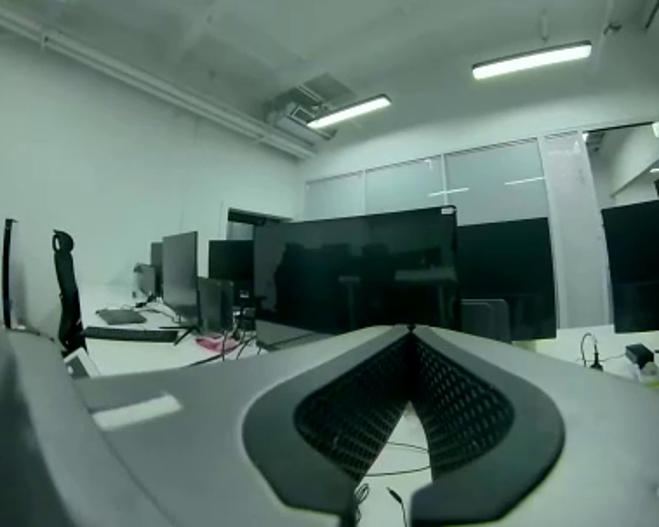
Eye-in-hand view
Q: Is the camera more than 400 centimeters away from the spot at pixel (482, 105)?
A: no
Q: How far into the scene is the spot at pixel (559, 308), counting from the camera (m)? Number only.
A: 1.943
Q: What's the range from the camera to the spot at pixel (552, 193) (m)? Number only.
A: 1.878
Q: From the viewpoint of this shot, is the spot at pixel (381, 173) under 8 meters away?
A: yes
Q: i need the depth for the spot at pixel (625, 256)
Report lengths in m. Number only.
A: 0.408
